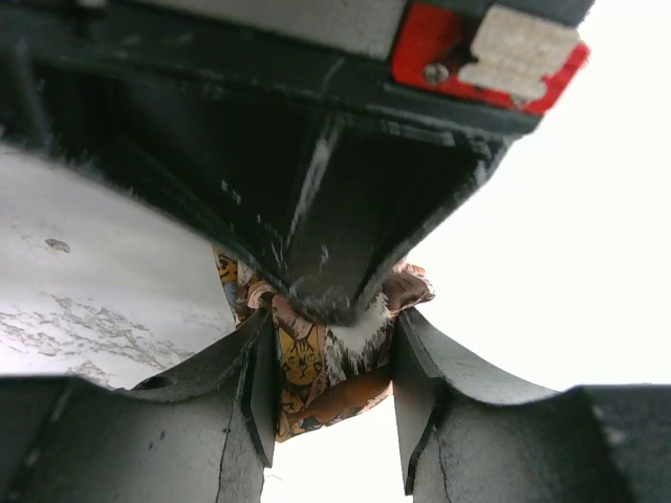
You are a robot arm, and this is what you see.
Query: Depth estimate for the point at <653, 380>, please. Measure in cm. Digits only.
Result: 21.5
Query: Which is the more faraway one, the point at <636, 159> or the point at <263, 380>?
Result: point at <636, 159>
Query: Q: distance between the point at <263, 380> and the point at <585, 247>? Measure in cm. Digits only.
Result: 15.3
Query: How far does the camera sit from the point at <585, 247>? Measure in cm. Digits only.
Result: 17.9
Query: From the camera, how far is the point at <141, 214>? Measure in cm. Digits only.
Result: 13.7
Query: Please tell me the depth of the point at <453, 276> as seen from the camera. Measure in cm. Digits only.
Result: 17.0
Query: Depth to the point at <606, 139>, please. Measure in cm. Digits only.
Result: 16.5
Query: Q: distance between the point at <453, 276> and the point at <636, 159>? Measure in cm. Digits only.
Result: 9.2
